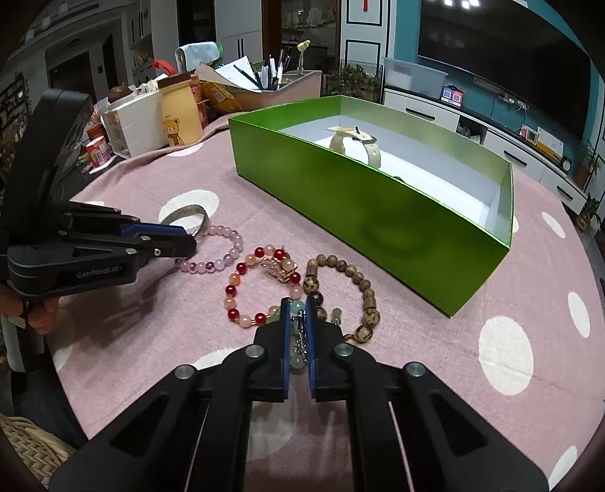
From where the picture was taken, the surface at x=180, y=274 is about 17 centimetres away.
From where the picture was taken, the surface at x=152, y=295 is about 15 centimetres away.
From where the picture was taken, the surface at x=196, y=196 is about 24 centimetres away.
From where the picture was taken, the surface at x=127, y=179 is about 29 centimetres away.
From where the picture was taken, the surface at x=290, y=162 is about 19 centimetres away.
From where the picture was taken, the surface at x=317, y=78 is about 45 centimetres away.
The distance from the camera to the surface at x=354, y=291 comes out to 16 centimetres.
